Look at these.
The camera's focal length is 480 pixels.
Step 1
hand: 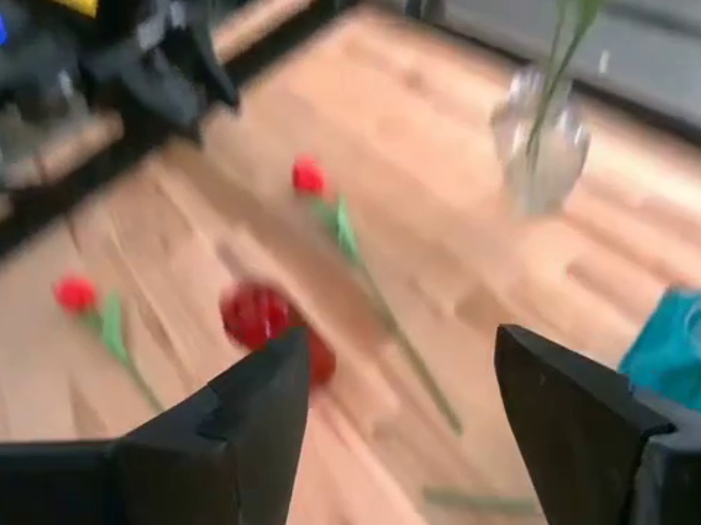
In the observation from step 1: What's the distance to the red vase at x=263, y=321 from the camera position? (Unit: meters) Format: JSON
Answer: {"value_m": 0.328}
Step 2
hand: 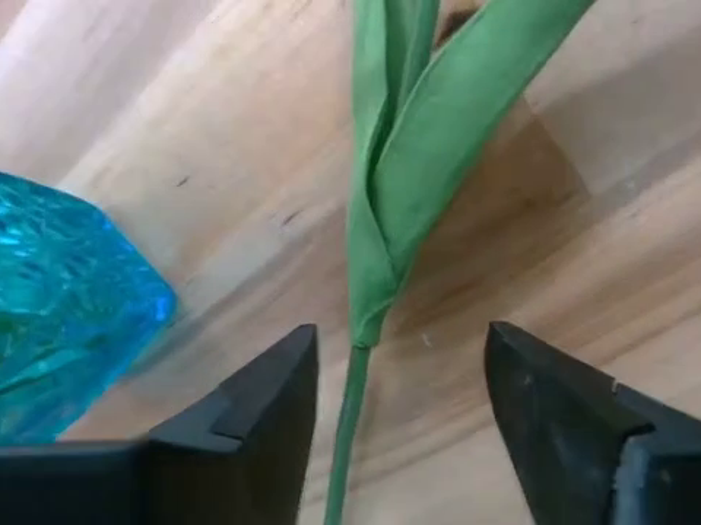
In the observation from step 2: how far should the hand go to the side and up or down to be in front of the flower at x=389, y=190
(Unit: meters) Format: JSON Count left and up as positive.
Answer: {"left_m": 0.006, "up_m": 0.036}
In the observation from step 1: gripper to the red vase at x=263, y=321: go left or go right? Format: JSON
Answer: {"value": "left"}
